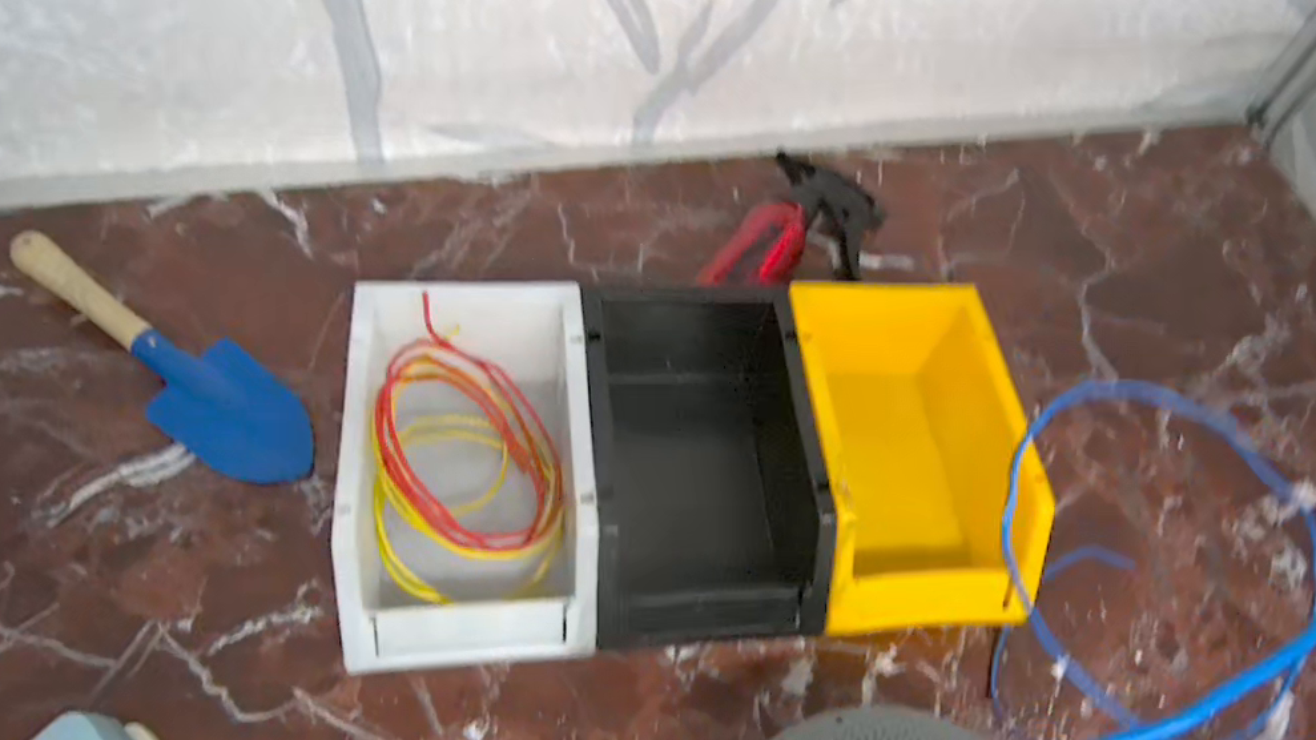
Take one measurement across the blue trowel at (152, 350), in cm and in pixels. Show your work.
Actual size ≈ 21.3 cm
Opposite edges: (13, 239), (306, 473)
Apparent size = √((306 − 13)² + (473 − 239)²) = 375 px
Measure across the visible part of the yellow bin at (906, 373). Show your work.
Actual size ≈ 18.5 cm
Opposite edges: (899, 285), (937, 624)
Apparent size = √((937 − 899)² + (624 − 285)²) = 341 px
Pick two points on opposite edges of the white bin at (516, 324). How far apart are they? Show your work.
Actual size ≈ 18.7 cm
Opposite edges: (450, 283), (472, 663)
Apparent size = √((472 − 450)² + (663 − 283)²) = 381 px
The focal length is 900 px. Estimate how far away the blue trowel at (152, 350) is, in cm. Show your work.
Distance from the camera = focal length × actual size ÷ apparent size = 900 × 21.3 ÷ 375 = 51.1 cm
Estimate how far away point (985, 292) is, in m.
0.655
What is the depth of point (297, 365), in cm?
53.9
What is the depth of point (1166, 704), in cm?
51.3
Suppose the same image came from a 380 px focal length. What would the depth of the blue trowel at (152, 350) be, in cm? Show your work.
Distance from the camera = focal length × actual size ÷ apparent size = 380 × 21.3 ÷ 375 = 21.6 cm
